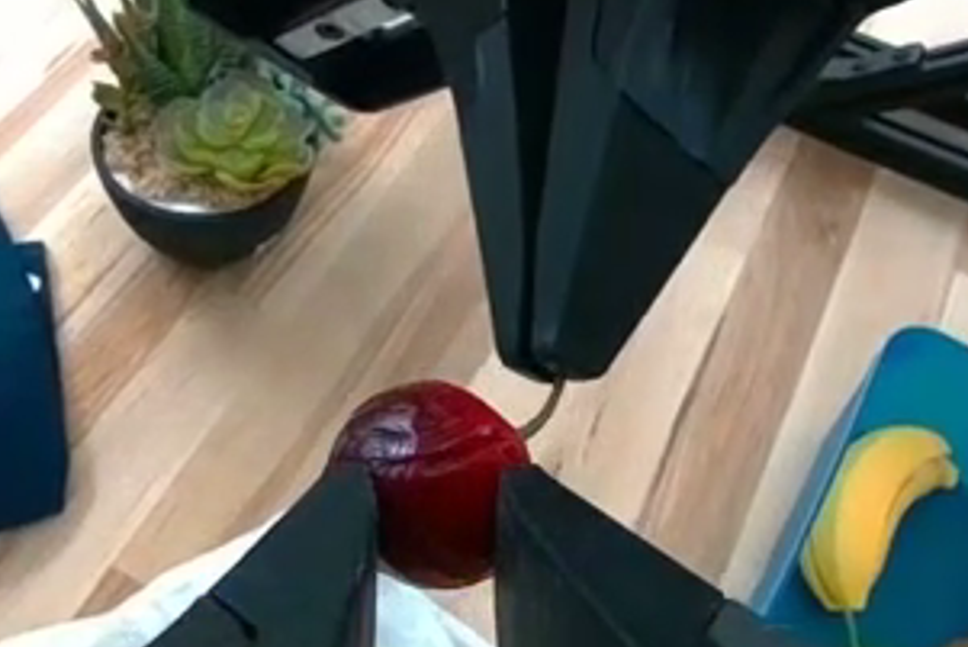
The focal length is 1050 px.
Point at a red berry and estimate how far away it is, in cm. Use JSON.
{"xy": [432, 474], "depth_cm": 10.6}
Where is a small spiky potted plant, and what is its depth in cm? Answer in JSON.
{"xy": [194, 104], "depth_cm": 46.0}
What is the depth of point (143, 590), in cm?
39.0
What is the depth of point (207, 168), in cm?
44.8
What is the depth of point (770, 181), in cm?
56.1
